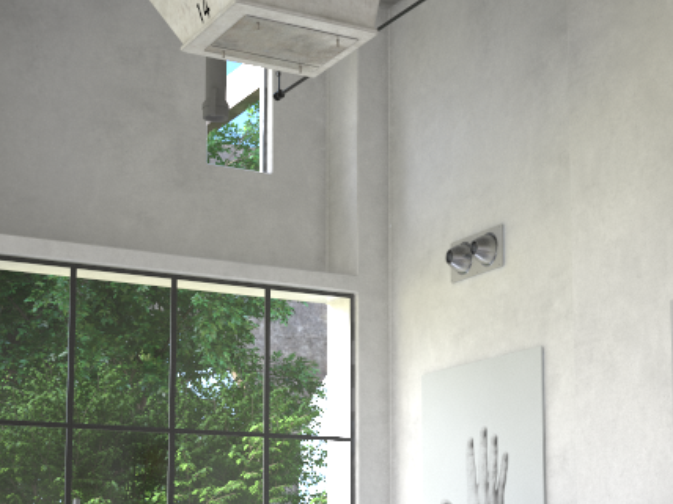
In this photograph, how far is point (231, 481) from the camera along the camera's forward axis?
109 ft

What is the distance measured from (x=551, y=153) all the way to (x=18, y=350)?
21.5 meters

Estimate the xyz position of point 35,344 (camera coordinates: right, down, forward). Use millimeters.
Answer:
(-7172, 2252, 33447)

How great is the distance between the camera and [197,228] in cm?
1667

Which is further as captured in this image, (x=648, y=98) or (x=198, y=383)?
(x=198, y=383)

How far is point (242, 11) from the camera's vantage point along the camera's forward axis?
10713mm

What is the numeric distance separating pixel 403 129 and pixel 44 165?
4.24 meters

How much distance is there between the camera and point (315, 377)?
39580 millimetres

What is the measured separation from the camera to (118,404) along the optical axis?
31797 millimetres

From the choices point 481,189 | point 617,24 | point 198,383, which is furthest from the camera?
point 198,383

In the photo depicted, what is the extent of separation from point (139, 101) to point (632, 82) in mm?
6537

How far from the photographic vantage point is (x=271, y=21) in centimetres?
1087

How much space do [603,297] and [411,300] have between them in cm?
423

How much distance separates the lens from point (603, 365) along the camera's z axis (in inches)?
482

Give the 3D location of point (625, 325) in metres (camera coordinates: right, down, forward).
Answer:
(2.54, 0.65, 12.05)

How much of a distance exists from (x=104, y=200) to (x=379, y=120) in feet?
11.5

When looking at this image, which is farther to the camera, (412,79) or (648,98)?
(412,79)

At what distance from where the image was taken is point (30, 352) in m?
33.0

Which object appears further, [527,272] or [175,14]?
[527,272]

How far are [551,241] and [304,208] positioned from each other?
4.30 m

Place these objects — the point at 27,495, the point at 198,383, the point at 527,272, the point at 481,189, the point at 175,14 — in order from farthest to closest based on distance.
1. the point at 198,383
2. the point at 27,495
3. the point at 481,189
4. the point at 527,272
5. the point at 175,14

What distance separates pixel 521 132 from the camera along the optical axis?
14.7 metres

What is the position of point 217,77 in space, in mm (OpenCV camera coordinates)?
(-1022, -1498, 12352)
